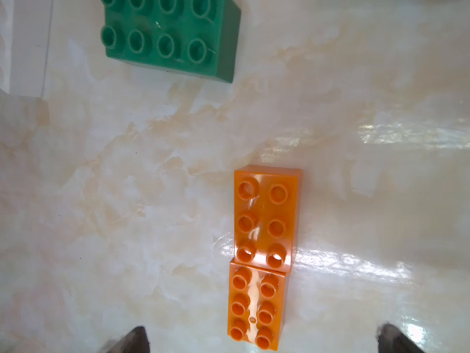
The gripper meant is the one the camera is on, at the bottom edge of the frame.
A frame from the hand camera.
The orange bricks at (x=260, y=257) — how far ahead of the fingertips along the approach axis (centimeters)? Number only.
3.7
